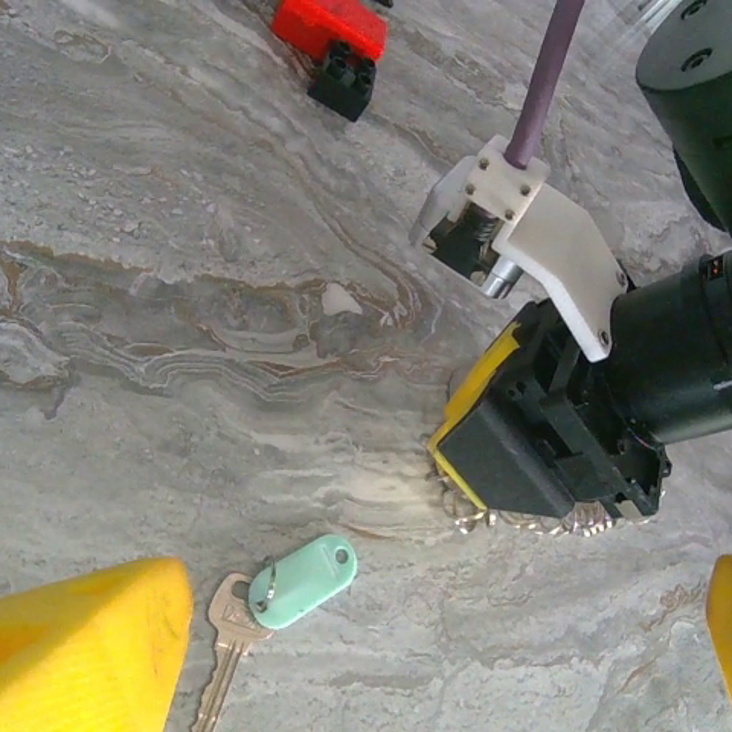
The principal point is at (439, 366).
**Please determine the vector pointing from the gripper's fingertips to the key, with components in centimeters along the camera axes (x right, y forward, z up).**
(-7.6, 11.9, -5.4)

